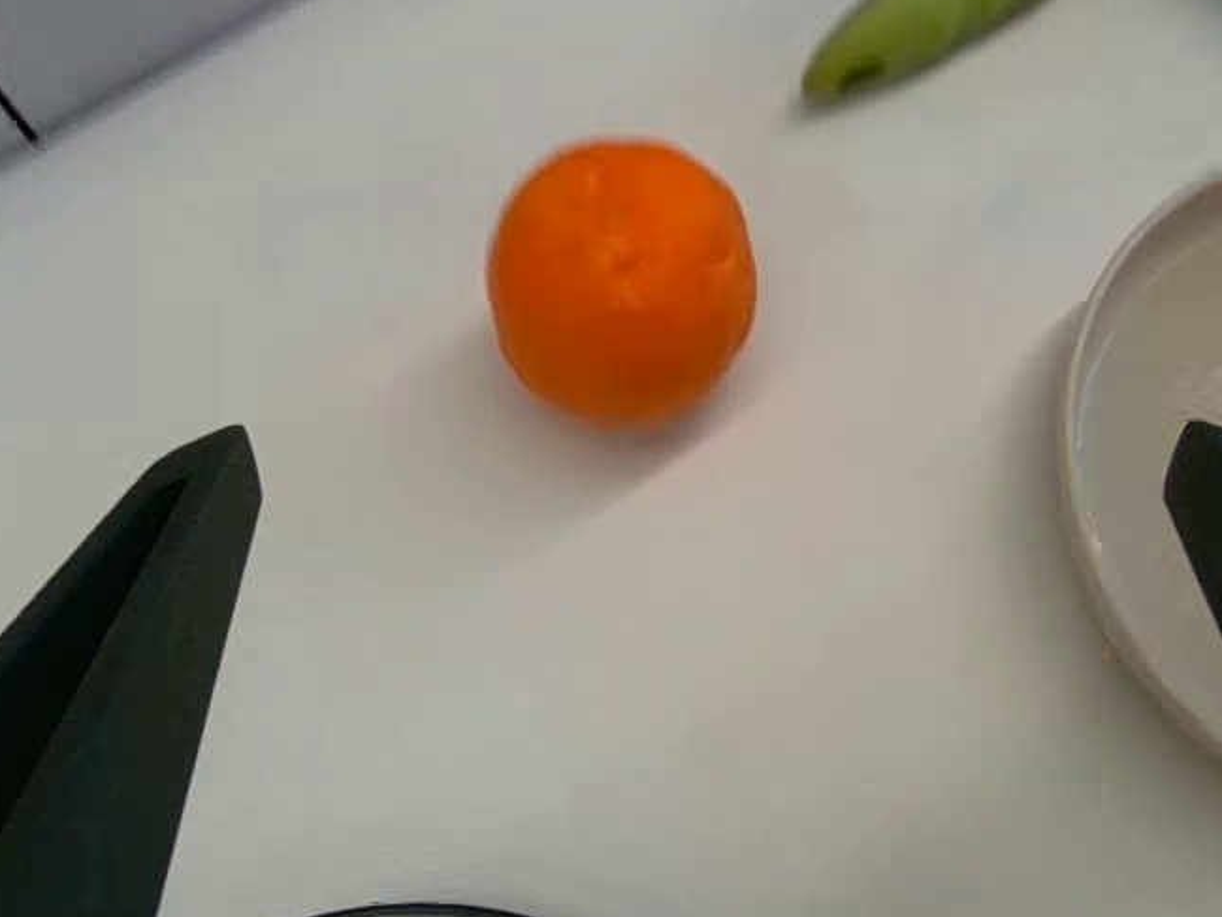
Prompt: Any idea how wide the orange at pixel [624, 249] is?
Response: 7 cm

Prompt: What's the distance from my viewpoint to the orange at pixel [624, 249]?
Response: 30 cm

